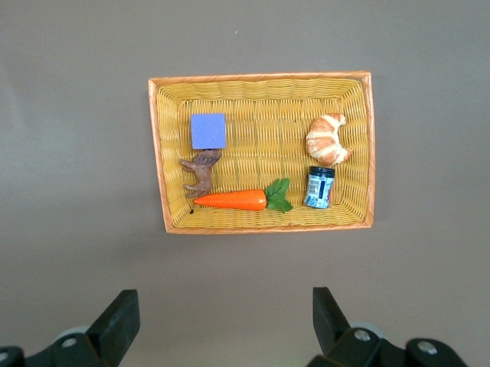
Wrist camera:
Question: As the camera sees it, on which side, left or right, is the croissant free to be touched without a sideways swipe also catching the cube at (208, 130)?
(A) right
(B) left
Answer: A

Question: If the croissant were slid straight toward the cube at (208, 130), would it move left or right across the image?
(A) right
(B) left
Answer: B

Question: Is a small cleared corner of the counter enough for the yellow tray at (271, 110) if it's enough for the cube at (208, 130)?
(A) no
(B) yes
Answer: A

